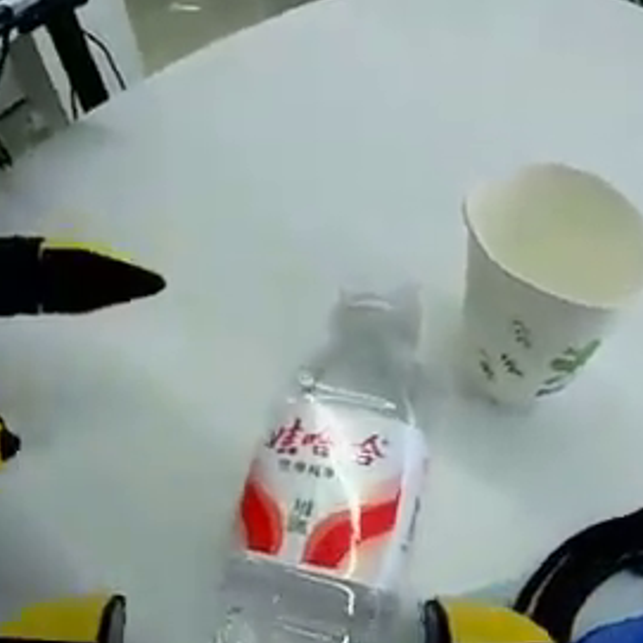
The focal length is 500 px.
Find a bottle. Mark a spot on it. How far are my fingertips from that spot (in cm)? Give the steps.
Where the fingertips would meet: at (307, 590), depth ≈ 12.8 cm
Bottle: at (335, 475), depth ≈ 13.2 cm
Forward = object depth − fingertip depth = 13.2 − 12.8 = 0.4 cm
Right of the fingertips ≈ 0.7 cm
Down from the fingertips ≈ -3.1 cm
Total distance = √(forward² + right² + down²) = √(0.4² + 0.7² + (-3.1)²) = 3.2 cm
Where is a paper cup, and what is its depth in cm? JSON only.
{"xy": [558, 243], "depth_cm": 13.6}
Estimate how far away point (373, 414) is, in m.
0.142
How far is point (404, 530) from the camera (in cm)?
12.9
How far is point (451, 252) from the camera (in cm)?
23.8
